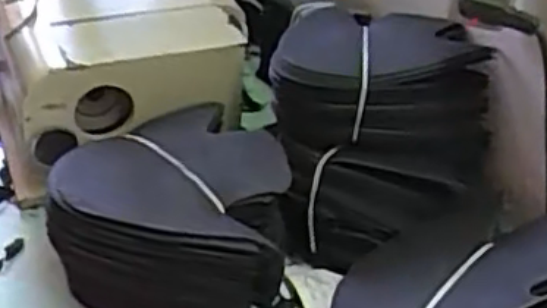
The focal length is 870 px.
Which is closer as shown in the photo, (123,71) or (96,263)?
(96,263)

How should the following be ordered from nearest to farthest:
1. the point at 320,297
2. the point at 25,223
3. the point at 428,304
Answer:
the point at 428,304 < the point at 320,297 < the point at 25,223

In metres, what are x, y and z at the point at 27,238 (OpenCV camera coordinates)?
(-0.226, 0.077, 0.788)

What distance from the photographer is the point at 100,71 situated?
77.9 centimetres

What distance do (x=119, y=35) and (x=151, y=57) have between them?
7.0 cm

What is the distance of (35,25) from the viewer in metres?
0.84

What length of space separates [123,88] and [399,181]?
26.8cm

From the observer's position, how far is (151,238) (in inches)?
25.62

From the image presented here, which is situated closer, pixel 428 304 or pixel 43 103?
pixel 428 304

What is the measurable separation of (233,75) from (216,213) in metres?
0.18

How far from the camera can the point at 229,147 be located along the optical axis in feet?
2.44

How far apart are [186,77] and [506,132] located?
11.50 inches

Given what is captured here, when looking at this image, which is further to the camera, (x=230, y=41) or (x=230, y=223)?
(x=230, y=41)

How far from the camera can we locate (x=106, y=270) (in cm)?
67.9

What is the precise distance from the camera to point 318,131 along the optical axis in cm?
75.1

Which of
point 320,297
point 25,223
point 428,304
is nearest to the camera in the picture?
point 428,304

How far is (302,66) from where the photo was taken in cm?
75.6

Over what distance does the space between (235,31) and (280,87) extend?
0.325 feet

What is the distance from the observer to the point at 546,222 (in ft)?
2.24

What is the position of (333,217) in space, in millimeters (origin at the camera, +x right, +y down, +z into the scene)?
(52, 55, 754)

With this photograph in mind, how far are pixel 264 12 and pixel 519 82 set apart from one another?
16.02 inches

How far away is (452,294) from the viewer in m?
0.63

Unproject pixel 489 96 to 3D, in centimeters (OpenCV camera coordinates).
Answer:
(18.7, -5.0, 76.6)
